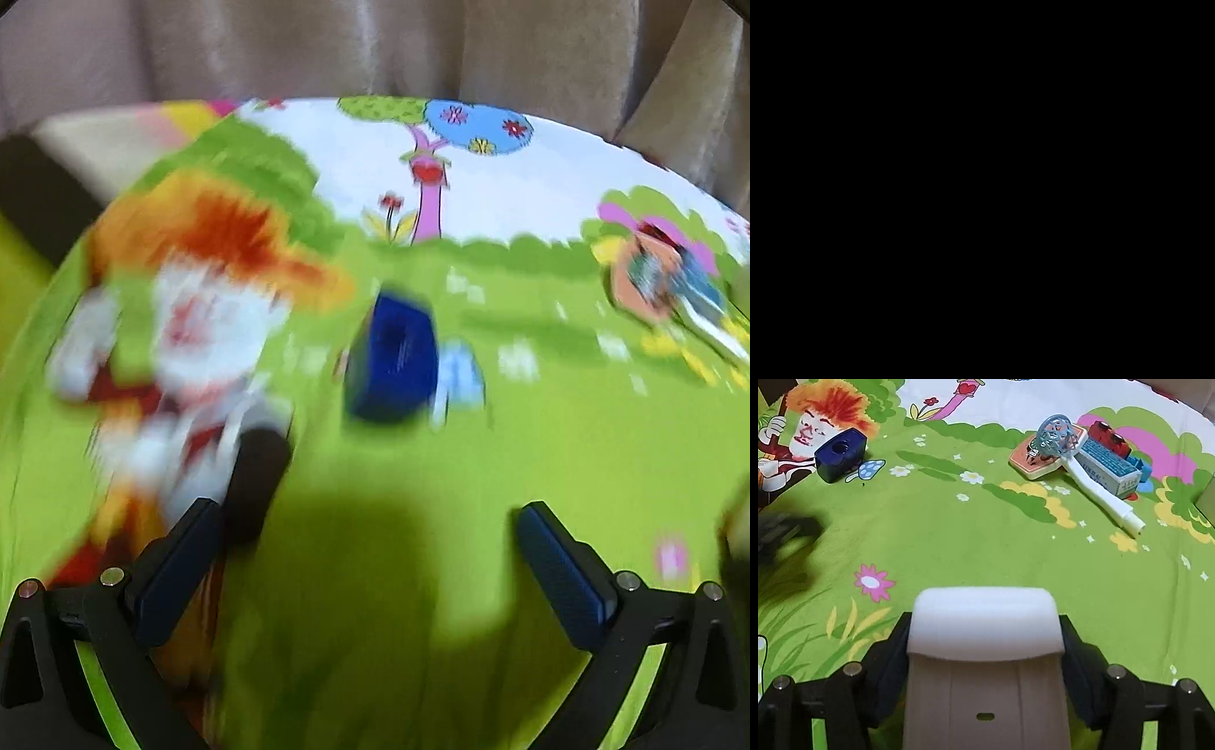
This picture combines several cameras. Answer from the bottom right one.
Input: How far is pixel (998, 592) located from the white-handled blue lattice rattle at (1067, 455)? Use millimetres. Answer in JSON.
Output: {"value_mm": 135}
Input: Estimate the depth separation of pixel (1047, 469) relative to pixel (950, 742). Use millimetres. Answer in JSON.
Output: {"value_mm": 120}
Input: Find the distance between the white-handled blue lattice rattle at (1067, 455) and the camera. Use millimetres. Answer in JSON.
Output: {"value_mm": 185}
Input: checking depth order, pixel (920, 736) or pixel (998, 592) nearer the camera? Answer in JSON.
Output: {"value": "pixel (920, 736)"}
